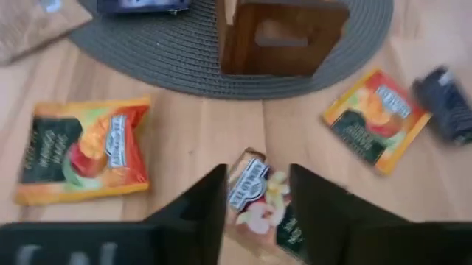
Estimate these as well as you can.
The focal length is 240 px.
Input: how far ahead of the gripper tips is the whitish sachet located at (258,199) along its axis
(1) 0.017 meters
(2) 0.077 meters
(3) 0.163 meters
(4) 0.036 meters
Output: (4)
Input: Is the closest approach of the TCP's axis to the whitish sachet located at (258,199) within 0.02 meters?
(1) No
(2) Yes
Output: (1)
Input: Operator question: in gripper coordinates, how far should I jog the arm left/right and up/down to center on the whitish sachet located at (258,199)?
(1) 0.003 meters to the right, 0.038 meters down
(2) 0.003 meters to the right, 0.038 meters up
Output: (1)
